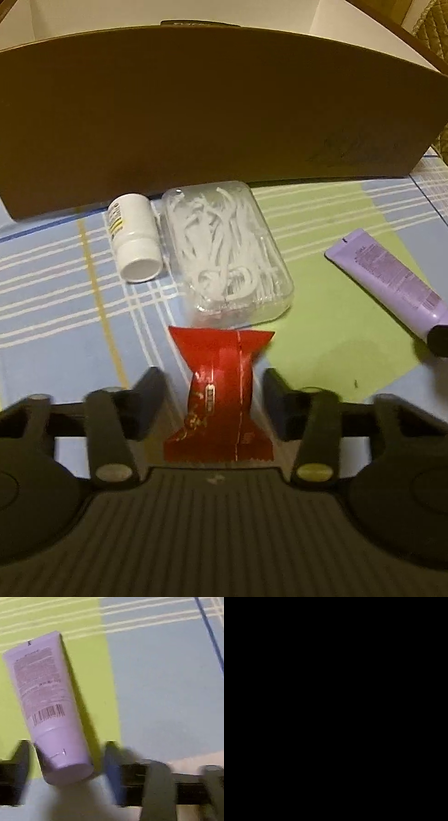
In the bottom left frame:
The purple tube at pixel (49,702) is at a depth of 0.160 m.
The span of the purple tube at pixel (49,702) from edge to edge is 0.029 m.
